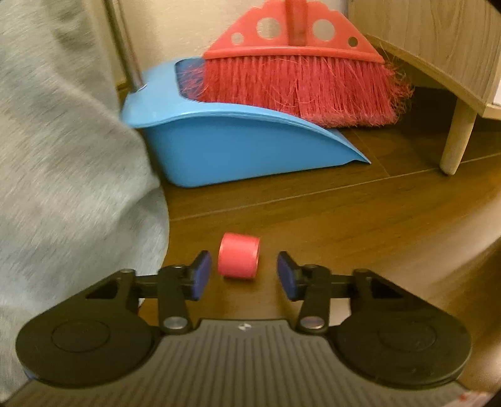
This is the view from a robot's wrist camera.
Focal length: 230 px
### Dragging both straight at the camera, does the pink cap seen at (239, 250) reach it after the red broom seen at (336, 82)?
no

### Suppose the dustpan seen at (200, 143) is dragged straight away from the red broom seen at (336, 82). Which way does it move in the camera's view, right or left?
left

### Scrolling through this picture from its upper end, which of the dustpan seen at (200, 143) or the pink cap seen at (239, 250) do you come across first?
the dustpan

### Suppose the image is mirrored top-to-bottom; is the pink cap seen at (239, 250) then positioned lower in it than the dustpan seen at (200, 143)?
no

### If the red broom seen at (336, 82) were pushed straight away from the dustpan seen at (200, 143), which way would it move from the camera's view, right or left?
right

